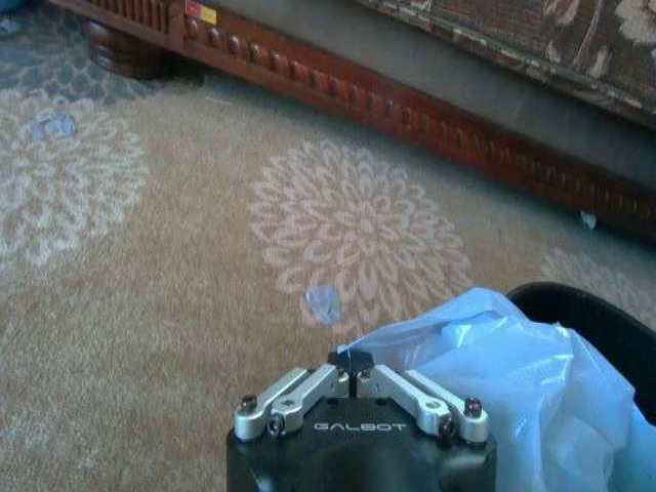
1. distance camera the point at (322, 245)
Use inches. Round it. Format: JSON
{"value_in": 23}
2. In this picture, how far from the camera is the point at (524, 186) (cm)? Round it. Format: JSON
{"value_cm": 77}
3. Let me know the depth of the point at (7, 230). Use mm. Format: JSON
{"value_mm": 418}
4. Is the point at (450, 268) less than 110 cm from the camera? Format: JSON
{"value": true}
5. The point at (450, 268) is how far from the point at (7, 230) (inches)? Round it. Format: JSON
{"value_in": 27}
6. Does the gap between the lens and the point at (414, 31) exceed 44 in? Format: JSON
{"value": false}
